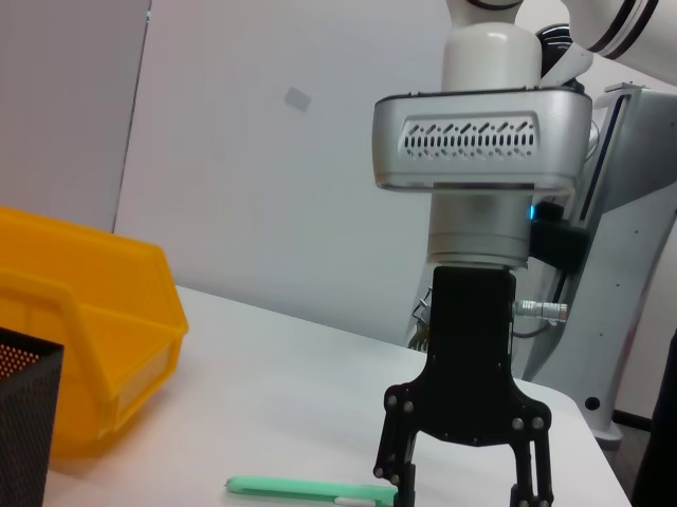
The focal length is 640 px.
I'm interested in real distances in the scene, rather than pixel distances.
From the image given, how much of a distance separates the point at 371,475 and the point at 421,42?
1.659 ft

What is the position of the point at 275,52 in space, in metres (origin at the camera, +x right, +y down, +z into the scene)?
(-0.066, -0.243, 0.769)

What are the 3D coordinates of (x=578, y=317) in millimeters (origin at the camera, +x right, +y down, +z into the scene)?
(742, 185, 1954)

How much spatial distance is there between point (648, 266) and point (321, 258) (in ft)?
4.719

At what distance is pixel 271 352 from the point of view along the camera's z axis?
0.669m

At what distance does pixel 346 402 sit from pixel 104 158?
1.335 feet

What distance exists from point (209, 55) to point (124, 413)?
49.3 cm

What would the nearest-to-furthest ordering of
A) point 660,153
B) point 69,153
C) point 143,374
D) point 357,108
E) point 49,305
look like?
1. point 49,305
2. point 143,374
3. point 69,153
4. point 357,108
5. point 660,153

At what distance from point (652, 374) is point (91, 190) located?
2.456 m

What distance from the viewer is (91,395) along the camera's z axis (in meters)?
0.389

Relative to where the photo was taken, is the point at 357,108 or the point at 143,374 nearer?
the point at 143,374

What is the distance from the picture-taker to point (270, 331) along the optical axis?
732mm

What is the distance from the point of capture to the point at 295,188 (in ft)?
2.632

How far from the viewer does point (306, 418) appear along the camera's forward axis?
544 millimetres

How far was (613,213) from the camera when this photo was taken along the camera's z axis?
1869 mm

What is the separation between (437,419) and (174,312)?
24.2cm

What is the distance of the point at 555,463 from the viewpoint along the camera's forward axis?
57.3 cm

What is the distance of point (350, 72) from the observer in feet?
2.527

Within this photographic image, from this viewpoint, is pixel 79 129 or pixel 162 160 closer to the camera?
pixel 79 129

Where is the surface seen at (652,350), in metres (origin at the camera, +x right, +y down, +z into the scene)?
(1.259, 0.370, 2.556)

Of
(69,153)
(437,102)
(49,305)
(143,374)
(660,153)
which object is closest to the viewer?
(437,102)

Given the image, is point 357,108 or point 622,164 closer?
point 357,108

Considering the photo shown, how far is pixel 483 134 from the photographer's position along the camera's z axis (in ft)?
1.015
